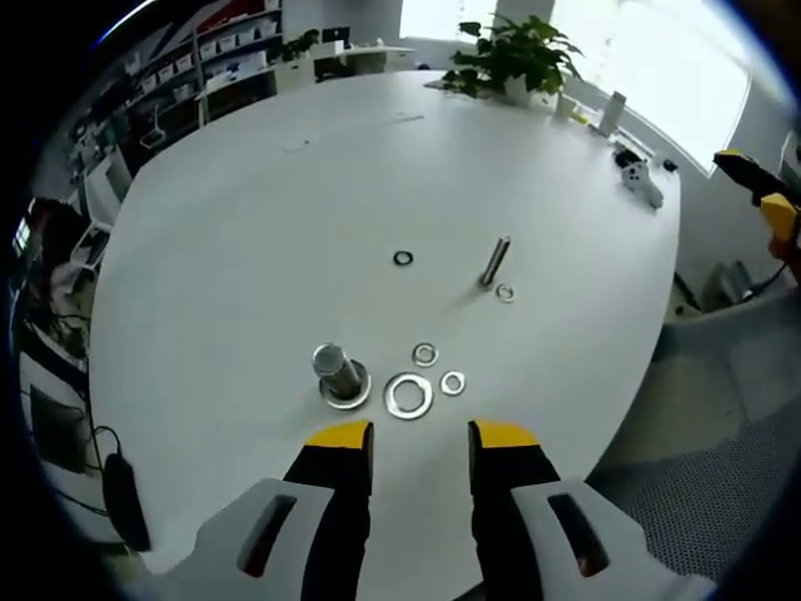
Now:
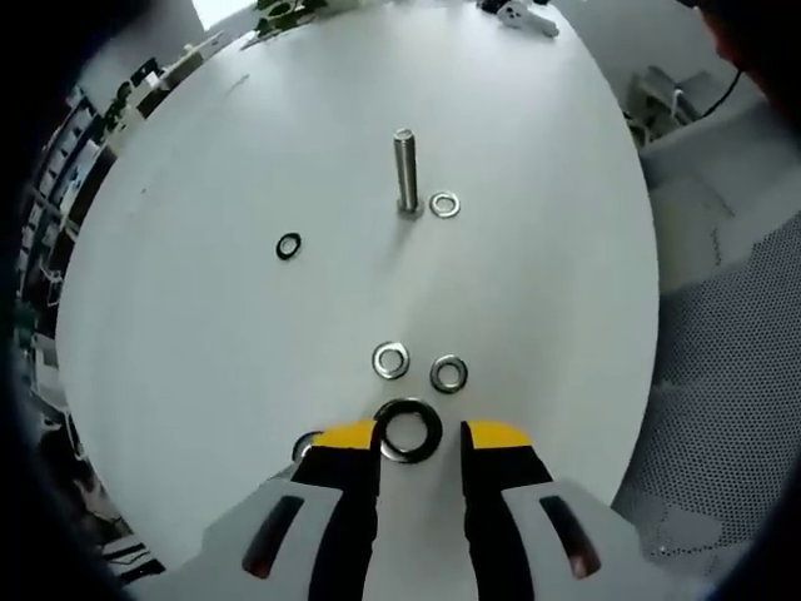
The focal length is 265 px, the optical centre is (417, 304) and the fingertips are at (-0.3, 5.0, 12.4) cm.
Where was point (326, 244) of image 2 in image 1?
[422, 271]
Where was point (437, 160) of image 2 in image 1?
[520, 263]
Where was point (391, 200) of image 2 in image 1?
[476, 270]
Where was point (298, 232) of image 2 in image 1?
[412, 253]
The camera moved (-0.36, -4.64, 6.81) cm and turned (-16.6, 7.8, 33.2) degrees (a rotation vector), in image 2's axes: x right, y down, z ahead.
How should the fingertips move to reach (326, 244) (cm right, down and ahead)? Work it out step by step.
In image 1: (422, 271)
Lens distortion: too large to triangulate
Depth by eye ≈ 15.0 cm
Right of the camera ≈ -5.5 cm
Down from the camera ≈ -3.6 cm
Offset = (right, down, depth) − fingertips = (-5.5, -3.6, 15.0) − (-0.3, 5.0, 12.4) = (-5.2, -8.6, 2.6) cm
If I closed now, would that point be between the fingertips? no
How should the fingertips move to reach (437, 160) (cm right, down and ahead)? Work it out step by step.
In image 1: (520, 263)
Lens distortion: too large to triangulate
Depth by eye ≈ 16.5 cm
Right of the camera ≈ 1.4 cm
Down from the camera ≈ -10.0 cm
Offset = (right, down, depth) − fingertips = (1.4, -10.0, 16.5) − (-0.3, 5.0, 12.4) = (1.7, -15.0, 4.1) cm
If I closed now, would that point be between the fingertips? no
